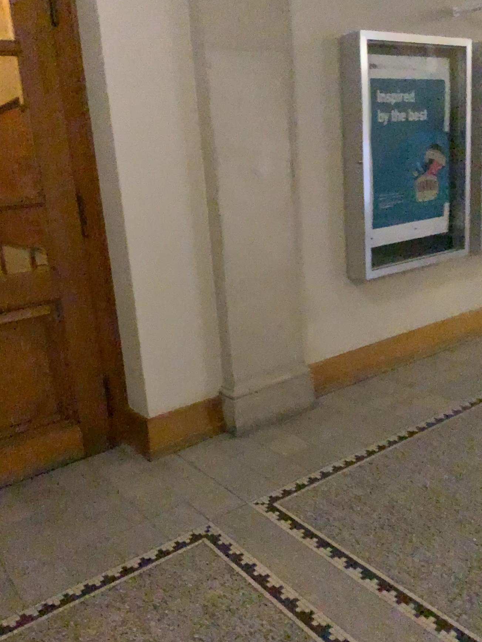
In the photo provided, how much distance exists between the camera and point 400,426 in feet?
10.9

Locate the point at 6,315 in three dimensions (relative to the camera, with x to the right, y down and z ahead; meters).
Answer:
(-1.16, -0.03, 2.89)

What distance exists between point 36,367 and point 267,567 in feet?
5.07

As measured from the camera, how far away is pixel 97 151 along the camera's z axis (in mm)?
2958

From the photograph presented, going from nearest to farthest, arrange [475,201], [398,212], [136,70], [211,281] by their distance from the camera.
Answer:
[136,70]
[211,281]
[398,212]
[475,201]

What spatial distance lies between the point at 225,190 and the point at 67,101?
91 cm

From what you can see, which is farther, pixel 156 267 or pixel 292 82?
pixel 292 82

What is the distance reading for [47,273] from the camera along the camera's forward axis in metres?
2.98

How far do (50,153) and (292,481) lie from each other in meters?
1.99

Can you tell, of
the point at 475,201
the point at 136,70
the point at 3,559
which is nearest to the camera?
the point at 3,559

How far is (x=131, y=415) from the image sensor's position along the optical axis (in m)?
3.33

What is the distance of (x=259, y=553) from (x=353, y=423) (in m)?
1.26

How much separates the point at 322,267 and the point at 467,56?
1.90 meters

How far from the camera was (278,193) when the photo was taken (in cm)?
332

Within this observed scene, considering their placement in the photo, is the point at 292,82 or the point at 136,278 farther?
the point at 292,82

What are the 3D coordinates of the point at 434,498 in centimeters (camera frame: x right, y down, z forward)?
(85, 78, 263)

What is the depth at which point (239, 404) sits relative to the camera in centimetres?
337

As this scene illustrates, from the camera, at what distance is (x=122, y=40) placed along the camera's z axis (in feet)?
8.98

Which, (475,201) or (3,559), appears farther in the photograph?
(475,201)

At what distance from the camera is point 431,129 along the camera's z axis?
4.04 m

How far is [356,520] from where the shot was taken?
8.25 feet

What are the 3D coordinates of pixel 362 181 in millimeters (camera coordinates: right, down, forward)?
(766, -882, 3711)

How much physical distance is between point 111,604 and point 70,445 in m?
1.21
